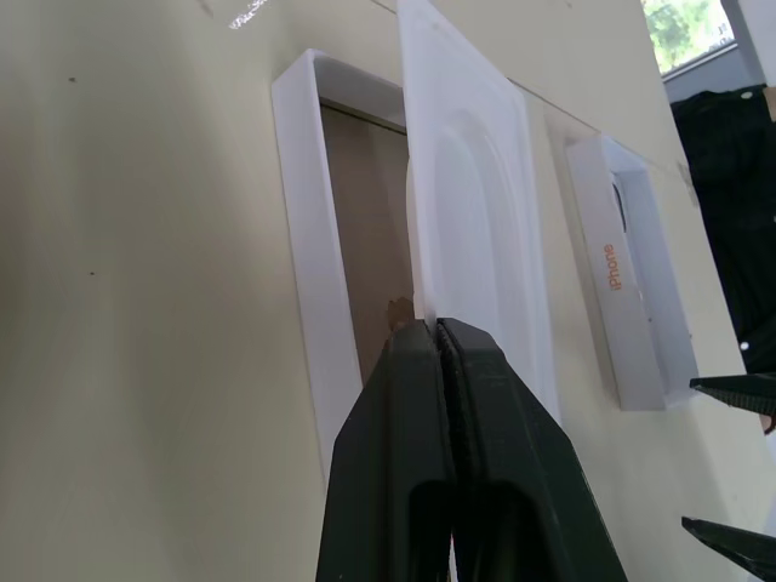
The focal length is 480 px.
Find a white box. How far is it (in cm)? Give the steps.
Pixel: (645, 324)
Opposite edges: (605, 137), (663, 407)
Apparent size = √((663 - 605)² + (407 - 137)²) = 276 px
Real size ≈ 17.9 cm
Distance = focal length · real size / apparent size = 480 · 17.9 / 276 = 31.1 cm
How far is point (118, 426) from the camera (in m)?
0.10
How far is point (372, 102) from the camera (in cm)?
16.8
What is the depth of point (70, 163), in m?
0.11
